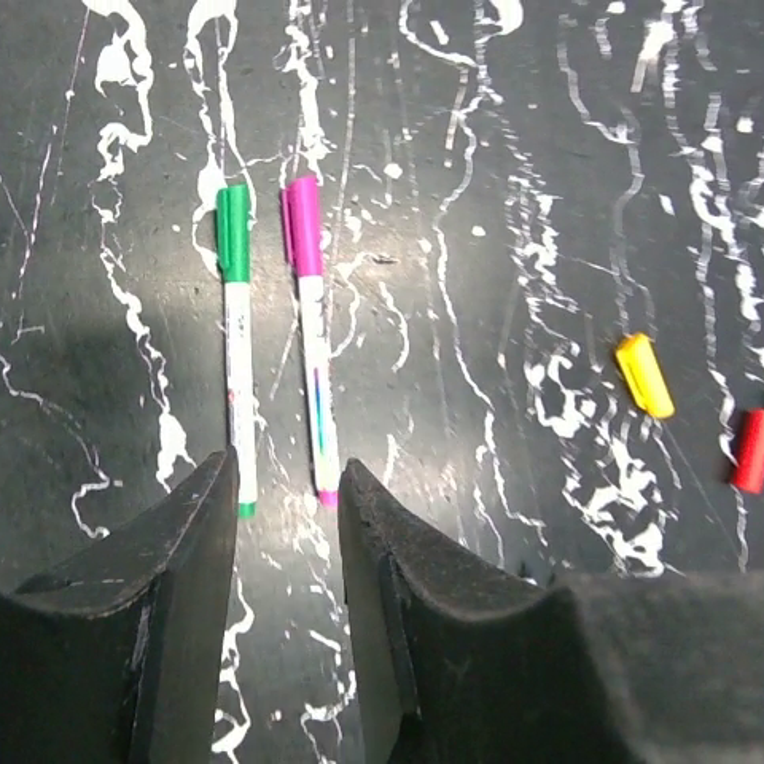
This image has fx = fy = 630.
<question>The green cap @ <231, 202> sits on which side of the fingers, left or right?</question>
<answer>Left</answer>
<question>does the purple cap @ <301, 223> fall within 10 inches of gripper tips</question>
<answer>Yes</answer>
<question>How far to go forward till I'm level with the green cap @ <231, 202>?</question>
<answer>13.9 centimetres</answer>
